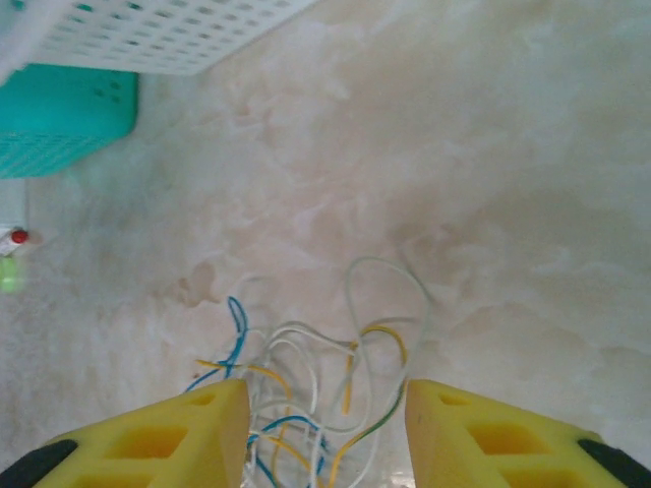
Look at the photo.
As viewed by the camera, the teal basket near (62,114) sits, relative to the gripper fingers, on the left.
In image coordinates, the white basket near (140,36) lies on the following side of the gripper: left.
